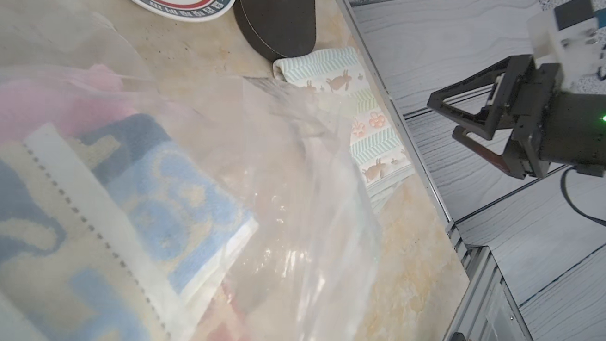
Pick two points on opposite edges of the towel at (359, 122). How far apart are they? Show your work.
Actual size ~ 23.8 cm
Opposite edges: (309, 54), (402, 180)
Size in the image = sqrt((402 - 309)**2 + (180 - 54)**2) = 157 px
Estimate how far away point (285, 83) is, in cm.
37.5
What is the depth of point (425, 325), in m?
0.472
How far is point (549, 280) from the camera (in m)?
0.596
